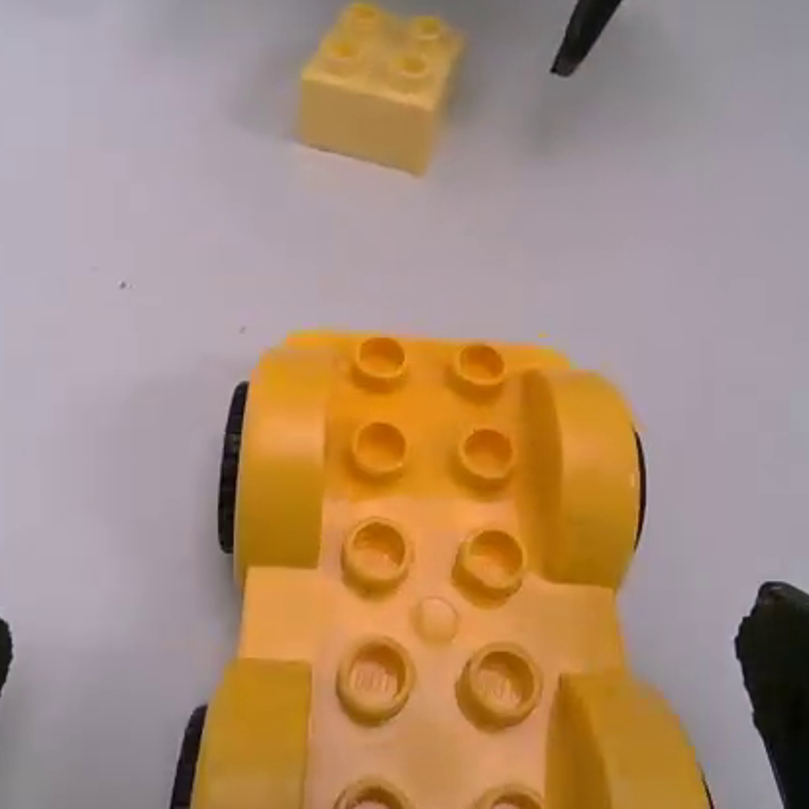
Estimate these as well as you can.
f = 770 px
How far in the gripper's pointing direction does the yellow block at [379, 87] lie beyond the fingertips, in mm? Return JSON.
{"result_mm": 109}
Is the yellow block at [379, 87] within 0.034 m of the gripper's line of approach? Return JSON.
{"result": false}
